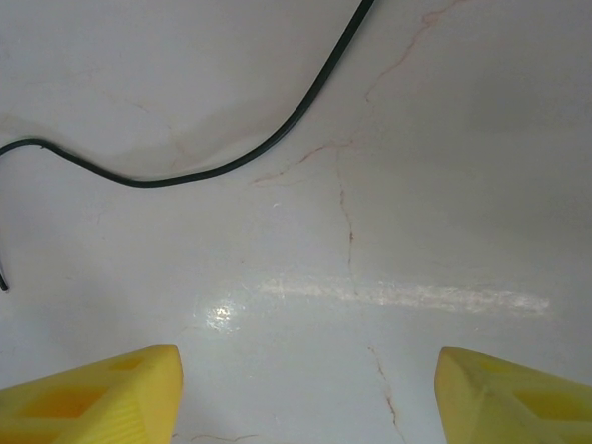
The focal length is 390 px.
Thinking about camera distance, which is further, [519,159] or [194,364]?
[194,364]

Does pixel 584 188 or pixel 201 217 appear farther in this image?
pixel 201 217

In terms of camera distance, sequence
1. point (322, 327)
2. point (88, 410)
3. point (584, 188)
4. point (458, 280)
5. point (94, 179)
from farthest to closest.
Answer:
1. point (94, 179)
2. point (322, 327)
3. point (458, 280)
4. point (584, 188)
5. point (88, 410)

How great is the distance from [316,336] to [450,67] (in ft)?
0.37

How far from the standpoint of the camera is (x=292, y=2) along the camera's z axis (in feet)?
0.43

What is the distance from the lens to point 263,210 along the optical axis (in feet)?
0.52

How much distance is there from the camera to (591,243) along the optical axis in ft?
0.38

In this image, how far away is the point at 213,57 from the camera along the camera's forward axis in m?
0.15

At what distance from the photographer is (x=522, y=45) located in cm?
10.9

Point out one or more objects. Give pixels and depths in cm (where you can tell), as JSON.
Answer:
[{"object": "tabletop", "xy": [436, 186], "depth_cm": 12.9}, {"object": "lone black cable", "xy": [135, 183]}]

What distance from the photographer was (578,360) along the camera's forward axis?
126 mm

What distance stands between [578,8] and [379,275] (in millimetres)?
99

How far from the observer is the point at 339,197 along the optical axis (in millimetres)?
144

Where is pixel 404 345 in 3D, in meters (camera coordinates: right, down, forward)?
(0.042, 0.048, 0.151)

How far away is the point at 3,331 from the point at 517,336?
0.31 meters

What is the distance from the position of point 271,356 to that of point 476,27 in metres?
0.15

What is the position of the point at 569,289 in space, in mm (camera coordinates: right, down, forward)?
(87, 22, 122)

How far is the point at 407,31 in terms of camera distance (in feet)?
0.39
